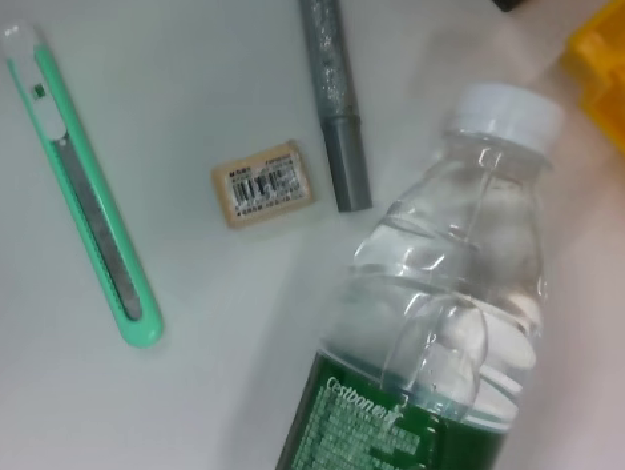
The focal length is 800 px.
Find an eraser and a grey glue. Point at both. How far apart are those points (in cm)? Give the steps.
Eraser: at (265, 184), depth ≈ 28.1 cm
Grey glue: at (326, 99), depth ≈ 28.2 cm
Offset across the image ≈ 3.7 cm
Depth offset = 28.2 - 28.1 = 0.1 cm
Distance = sqrt(offset across the image^2 + depth offset^2) = sqrt(3.7^2 + 0.1^2) = 3.7 cm
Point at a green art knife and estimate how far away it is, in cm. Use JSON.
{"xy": [83, 204], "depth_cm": 29.5}
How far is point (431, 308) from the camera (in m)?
0.228
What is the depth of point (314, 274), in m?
0.283
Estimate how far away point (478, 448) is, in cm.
21.8
